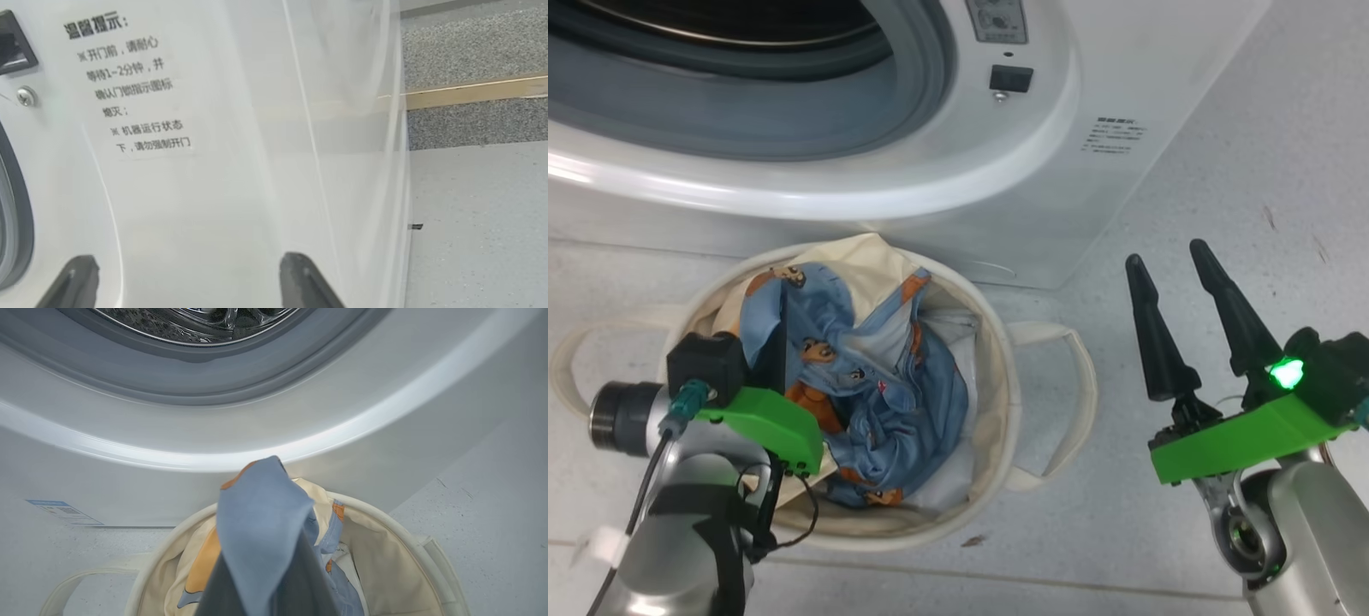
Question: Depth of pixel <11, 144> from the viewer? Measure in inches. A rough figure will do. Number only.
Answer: 8

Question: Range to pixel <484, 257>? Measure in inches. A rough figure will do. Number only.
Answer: 25

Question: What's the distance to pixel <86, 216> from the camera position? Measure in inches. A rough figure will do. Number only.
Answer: 9

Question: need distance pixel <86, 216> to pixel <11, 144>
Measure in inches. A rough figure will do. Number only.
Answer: 2

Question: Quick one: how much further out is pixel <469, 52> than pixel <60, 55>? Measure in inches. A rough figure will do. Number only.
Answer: 28

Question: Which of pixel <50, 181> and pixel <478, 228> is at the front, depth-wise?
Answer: pixel <50, 181>

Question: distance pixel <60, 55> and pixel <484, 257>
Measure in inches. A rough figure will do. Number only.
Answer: 25

